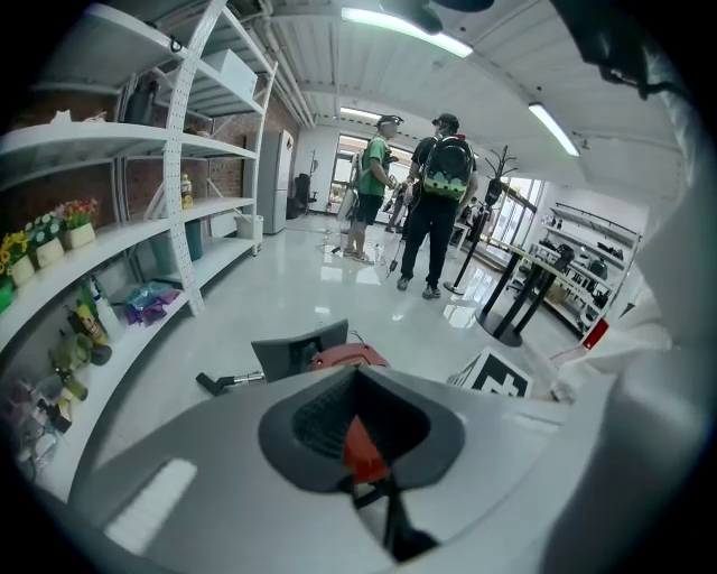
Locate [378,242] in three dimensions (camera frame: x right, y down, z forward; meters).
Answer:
(0.348, -0.840, 2.972)

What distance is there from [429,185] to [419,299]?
37.19 inches

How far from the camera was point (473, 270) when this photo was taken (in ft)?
9.336

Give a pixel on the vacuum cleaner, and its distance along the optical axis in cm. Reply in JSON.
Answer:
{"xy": [341, 357], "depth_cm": 35.2}

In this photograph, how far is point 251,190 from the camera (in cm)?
185.6

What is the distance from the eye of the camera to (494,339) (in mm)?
1180

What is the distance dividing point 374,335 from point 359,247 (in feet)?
4.278

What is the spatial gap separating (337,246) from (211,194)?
1.668 m

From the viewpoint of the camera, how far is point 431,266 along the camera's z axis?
4.742 feet

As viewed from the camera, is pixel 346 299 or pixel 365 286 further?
pixel 365 286

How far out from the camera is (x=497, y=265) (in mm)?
3616

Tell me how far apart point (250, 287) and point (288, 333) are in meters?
0.562

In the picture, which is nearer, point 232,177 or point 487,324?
point 487,324

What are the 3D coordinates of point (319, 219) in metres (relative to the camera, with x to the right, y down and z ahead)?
(-0.969, -1.755, 3.993)

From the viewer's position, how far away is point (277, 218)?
86.16 inches

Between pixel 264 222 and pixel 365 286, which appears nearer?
pixel 365 286

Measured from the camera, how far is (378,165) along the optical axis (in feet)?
4.700

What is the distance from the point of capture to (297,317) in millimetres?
997
